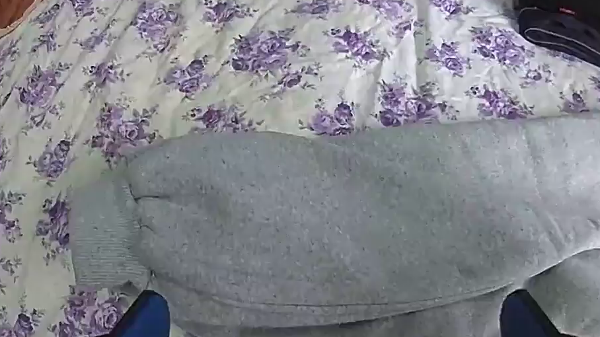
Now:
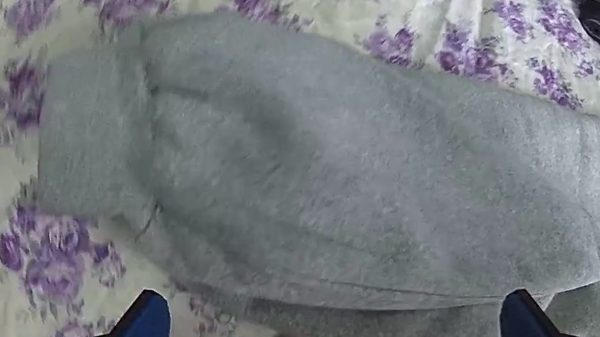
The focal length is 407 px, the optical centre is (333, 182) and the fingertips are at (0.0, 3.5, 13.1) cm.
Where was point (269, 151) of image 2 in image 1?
[216, 222]
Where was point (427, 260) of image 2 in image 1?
[359, 278]
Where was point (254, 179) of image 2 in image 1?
[210, 243]
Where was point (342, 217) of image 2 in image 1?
[280, 257]
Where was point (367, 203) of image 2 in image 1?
[297, 244]
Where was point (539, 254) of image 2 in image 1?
[481, 253]
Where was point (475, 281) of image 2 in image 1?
[412, 288]
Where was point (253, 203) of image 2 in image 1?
[213, 260]
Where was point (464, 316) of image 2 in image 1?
[418, 321]
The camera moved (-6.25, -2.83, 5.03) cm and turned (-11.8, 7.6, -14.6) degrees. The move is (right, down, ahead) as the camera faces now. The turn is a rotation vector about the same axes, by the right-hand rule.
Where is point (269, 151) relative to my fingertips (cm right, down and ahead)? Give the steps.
In image 1: (216, 222)
Lens distortion: small
With the camera's turn undone = (216, 222) rotated by (11.8, -7.6, 14.6) degrees = (158, 99)
Shift in x = 158 - 269 = -111 px
Pixels from centre = 158 - 333 = -175 px
Depth = (focal length * move right - pixels from centre * move ahead) / shift = (407 * (-6.25) - (-175) * 5.03) / (-111) = (-2543.75 - (-880.25)) / (-111) = -1663.5 / (-111) = 15.0 cm
Right of the camera = (x - centre x) * depth / focal length = (269 - 333) * 15.0 / 407 = -2.4 cm
Down from the camera = (y - centre y) * depth / focal length = (151 - 182) * 15.0 / 407 = -1.1 cm
Offset = (right, down, depth) - fingertips = (-2.4, -1.1, 15.0) - (0.0, 3.5, 13.1) = (-2.4, -4.6, 1.9) cm
Would the fingertips close on that exact spot? no
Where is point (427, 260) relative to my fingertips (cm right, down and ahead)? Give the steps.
In image 1: (359, 278)
Lens distortion: small
With the camera's turn undone = (359, 278) rotated by (11.8, -7.6, 14.6) degrees = (291, 190)
Shift in x = 291 - 427 = -136 px
Pixels from centre = 291 - 333 = -42 px
Depth = (focal length * move right - pixels from centre * move ahead) / shift = (407 * (-6.25) - (-42) * 5.03) / (-136) = (-2543.75 - (-211.26)) / (-136) = -2332.49 / (-136) = 17.2 cm
Right of the camera ~ 4.1 cm
Down from the camera ~ 3.4 cm
Offset = (right, down, depth) - fingertips = (4.1, 3.4, 17.2) - (0.0, 3.5, 13.1) = (4.1, -0.1, 4.1) cm
Would the fingertips close on that exact spot? no
